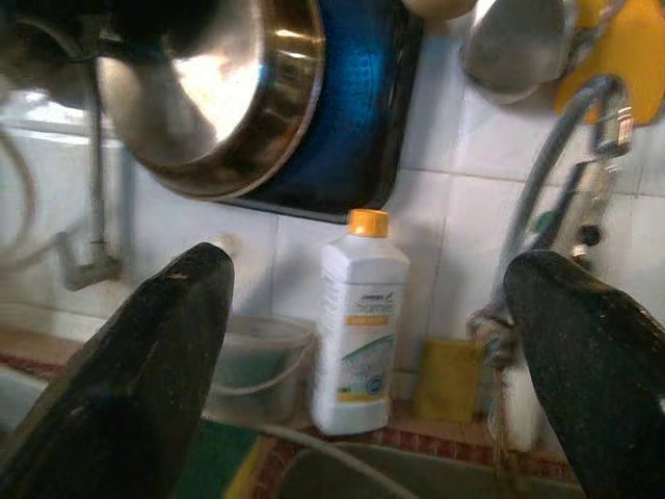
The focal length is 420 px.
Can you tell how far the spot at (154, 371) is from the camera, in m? Its depth is about 0.061 meters.
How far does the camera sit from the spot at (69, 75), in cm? I'd estimate 51.7 centimeters.
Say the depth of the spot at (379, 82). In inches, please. Depth: 16.2 inches.
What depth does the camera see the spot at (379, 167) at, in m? 0.435 meters, roughly.
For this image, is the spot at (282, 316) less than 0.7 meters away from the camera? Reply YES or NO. YES.
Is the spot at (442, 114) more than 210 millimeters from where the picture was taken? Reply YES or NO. YES.
